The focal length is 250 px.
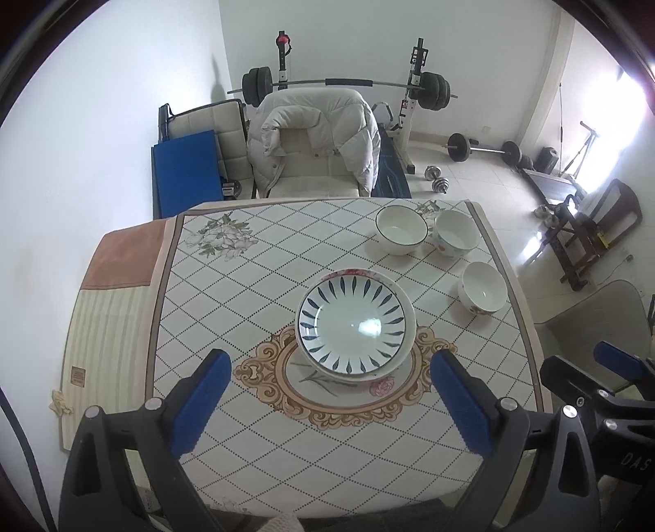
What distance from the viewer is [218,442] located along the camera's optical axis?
33.3 cm

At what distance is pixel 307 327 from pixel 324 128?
0.858 m

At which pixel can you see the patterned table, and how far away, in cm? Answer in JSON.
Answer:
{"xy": [245, 286], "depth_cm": 48.7}

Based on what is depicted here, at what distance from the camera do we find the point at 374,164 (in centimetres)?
108.1

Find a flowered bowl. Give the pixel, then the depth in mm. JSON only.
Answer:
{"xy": [455, 237], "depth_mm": 542}

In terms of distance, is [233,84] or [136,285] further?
[233,84]

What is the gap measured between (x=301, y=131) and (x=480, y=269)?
0.875 metres

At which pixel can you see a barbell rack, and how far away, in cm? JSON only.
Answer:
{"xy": [348, 82], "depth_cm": 136.7}

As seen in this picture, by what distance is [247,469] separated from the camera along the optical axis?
313 millimetres

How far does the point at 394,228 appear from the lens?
21.63 inches

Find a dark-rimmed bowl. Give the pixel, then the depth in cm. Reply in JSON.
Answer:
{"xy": [401, 228], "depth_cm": 54.8}

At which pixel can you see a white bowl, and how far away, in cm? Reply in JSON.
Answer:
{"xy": [483, 286], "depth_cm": 47.3}

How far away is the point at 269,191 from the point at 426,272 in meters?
0.832

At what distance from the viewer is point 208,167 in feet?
2.981

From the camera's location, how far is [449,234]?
0.542 metres

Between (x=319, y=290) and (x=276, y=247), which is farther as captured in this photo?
(x=276, y=247)

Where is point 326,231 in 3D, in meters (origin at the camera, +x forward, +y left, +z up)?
(0.559, 0.007, 0.106)

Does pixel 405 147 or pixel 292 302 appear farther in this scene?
pixel 405 147

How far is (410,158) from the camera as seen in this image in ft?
6.370

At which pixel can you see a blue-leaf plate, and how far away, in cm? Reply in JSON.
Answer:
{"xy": [353, 323], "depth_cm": 43.0}

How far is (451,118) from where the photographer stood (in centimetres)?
188.9

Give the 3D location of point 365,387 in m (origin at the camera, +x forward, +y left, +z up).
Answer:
(0.392, -0.061, -0.184)

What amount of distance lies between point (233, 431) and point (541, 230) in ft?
8.107
